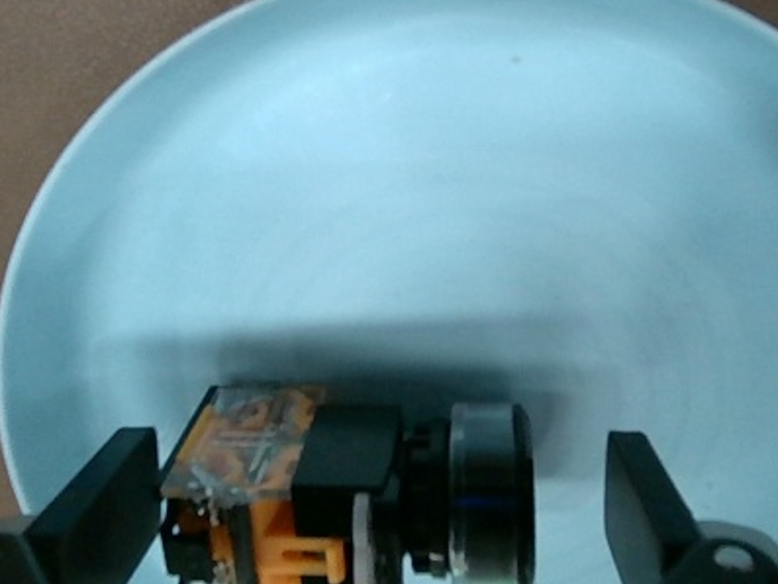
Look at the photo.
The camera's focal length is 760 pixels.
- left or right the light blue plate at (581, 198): right
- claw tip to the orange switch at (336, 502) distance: 3.7 centimeters
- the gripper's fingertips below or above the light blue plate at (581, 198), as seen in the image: below
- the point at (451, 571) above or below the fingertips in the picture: below
